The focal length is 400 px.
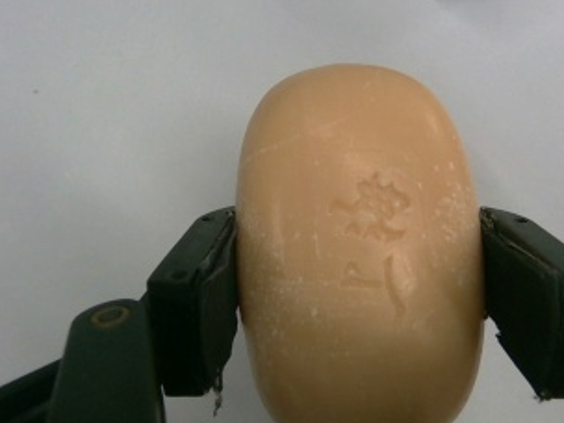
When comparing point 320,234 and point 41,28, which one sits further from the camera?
point 41,28

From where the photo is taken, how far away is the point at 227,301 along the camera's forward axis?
3.28 inches

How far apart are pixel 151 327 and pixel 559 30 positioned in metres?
0.236

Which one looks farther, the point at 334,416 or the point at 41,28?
the point at 41,28

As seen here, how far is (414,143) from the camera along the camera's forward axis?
0.083 metres

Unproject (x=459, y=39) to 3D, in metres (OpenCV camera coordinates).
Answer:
(0.087, -0.085, 0.190)

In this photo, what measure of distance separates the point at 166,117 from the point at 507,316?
152 mm

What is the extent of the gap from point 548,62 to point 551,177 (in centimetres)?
6.1

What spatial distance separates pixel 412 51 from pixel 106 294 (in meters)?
0.172

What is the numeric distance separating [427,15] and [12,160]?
0.642 ft

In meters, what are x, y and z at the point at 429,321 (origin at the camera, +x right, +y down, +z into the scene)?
(0.028, 0.021, 0.074)

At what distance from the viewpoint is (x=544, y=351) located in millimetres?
67

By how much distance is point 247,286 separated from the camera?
85mm

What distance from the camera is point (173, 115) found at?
0.587ft

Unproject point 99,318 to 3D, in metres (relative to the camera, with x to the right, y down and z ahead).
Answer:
(-0.029, 0.017, 0.069)

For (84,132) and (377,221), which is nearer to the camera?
(377,221)

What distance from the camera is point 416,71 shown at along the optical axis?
0.186 metres

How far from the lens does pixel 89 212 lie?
0.170 meters

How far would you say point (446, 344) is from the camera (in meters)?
0.075

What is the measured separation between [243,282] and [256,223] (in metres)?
0.013

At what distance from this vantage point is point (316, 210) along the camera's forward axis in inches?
3.11
